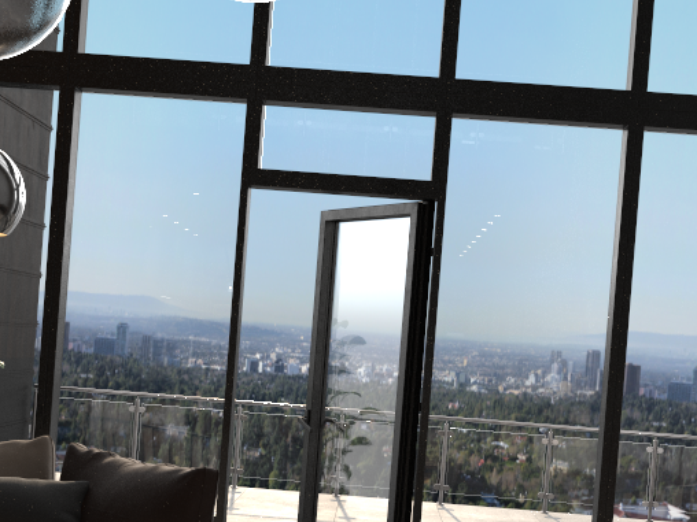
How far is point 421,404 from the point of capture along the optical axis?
538 centimetres

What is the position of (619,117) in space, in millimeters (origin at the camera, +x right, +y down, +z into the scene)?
(1208, -636, 5440)

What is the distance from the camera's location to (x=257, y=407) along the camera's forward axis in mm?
22962

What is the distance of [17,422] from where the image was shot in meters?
5.52

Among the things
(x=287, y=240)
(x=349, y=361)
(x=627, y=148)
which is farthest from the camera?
(x=287, y=240)

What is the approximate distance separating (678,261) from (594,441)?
2.98 feet

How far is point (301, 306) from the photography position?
75.4ft

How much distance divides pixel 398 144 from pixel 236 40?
0.89 meters

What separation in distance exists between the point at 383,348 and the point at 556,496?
1.06 meters

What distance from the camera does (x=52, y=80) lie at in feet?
18.1

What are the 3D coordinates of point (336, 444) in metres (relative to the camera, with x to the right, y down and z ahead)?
(-0.06, 0.92, 5.95)

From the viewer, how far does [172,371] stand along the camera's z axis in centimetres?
552

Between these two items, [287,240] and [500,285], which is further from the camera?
[287,240]

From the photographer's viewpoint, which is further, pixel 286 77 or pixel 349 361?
pixel 349 361

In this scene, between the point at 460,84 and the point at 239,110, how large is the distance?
1015mm

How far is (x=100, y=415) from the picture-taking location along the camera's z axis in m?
5.51

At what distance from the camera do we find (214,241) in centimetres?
556

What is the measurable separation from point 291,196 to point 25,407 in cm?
1777

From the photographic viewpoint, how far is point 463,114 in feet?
18.0

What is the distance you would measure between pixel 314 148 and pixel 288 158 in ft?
0.42

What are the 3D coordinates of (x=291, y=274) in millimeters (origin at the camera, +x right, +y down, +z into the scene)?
(-1093, 279, 23066)

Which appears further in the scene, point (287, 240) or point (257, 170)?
point (287, 240)

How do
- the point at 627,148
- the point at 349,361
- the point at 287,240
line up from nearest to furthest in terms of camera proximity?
the point at 627,148
the point at 349,361
the point at 287,240
